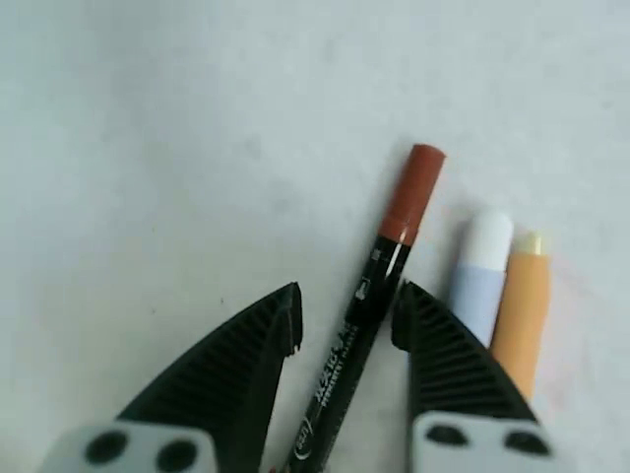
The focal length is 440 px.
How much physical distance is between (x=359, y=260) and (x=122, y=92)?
9.5cm

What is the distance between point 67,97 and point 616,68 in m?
0.169

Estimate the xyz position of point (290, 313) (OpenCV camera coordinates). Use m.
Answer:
(-0.010, 0.021, 0.122)

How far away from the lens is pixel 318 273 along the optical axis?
0.462 feet

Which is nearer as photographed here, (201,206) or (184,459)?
(184,459)

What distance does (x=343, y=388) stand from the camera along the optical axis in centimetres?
13.7

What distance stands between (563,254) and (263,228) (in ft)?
0.295

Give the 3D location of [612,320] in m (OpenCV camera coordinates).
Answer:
(0.081, 0.024, 0.125)

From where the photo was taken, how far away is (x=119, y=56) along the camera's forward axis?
0.145 meters

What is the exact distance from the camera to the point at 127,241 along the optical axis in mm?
153

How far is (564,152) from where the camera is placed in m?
0.125

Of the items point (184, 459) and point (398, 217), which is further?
point (398, 217)

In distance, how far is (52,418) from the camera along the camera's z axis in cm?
15.8

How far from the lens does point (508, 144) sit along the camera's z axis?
0.128 meters

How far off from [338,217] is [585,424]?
0.093m

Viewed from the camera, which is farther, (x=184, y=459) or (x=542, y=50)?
(x=542, y=50)

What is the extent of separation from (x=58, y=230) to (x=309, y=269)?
3.59 inches

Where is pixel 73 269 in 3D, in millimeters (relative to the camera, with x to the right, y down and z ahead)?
(-89, 11, 157)

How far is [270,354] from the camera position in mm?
108

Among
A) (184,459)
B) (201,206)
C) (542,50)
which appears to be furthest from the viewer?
(201,206)

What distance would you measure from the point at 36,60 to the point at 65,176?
40 millimetres

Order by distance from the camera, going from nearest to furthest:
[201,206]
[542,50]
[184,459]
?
[184,459] → [542,50] → [201,206]

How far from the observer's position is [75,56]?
14.8cm
